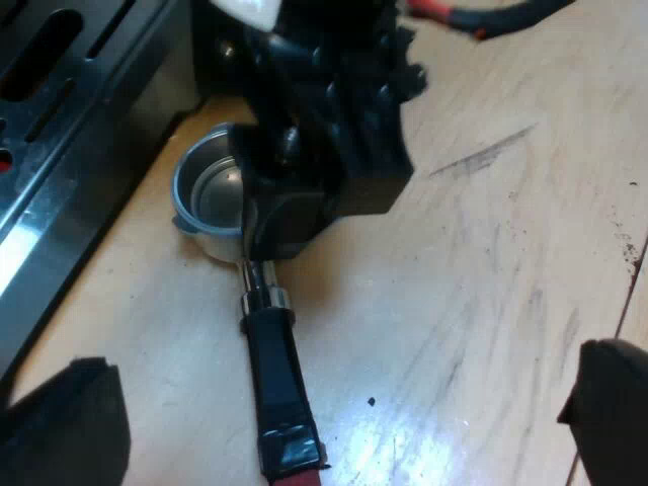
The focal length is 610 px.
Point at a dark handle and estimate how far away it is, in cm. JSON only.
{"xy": [289, 440], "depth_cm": 25.7}
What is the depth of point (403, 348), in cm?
29.6
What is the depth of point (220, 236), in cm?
27.6
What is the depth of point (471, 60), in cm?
36.2
